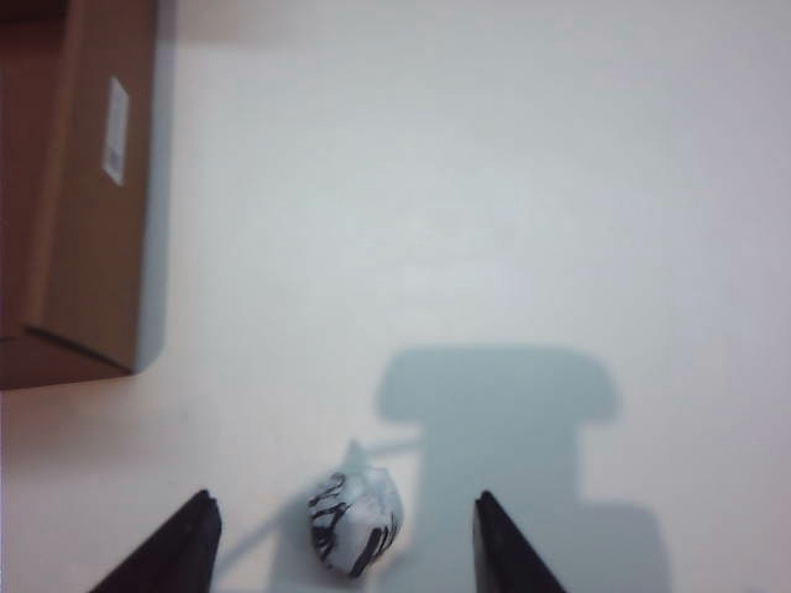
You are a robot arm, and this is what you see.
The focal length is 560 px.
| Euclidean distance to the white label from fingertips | 177 mm. |
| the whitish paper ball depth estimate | 177 mm. |
